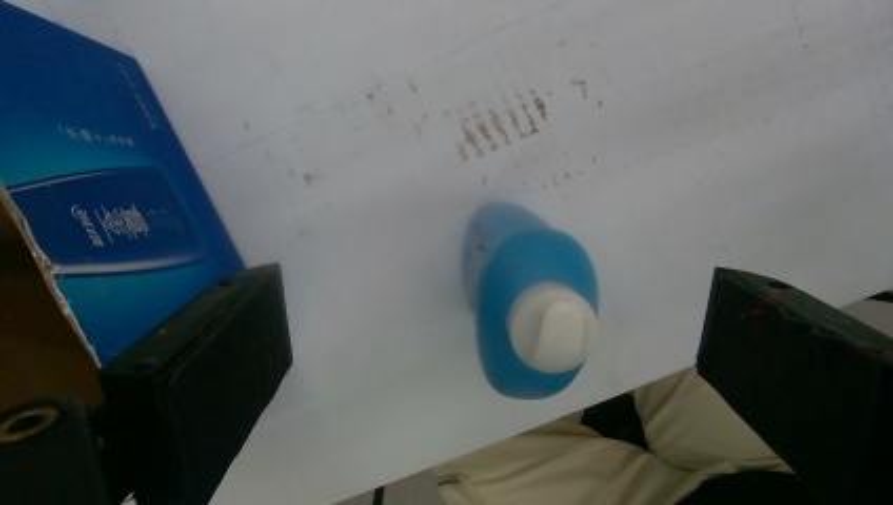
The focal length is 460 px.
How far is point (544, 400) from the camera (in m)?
0.381
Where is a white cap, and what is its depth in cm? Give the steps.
Pixel: (552, 320)
Edge pixels: (551, 285), (551, 371)
Apparent span = 371 - 285 = 86 px
Actual span: about 3.2 cm
Depth = focal length * actual span / apparent span = 460 * 3.2 / 86 = 17.1 cm
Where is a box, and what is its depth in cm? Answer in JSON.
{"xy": [116, 243], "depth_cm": 22.7}
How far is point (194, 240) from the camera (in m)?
0.296
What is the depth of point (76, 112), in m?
0.238
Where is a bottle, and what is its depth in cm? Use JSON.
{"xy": [529, 272], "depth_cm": 18.3}
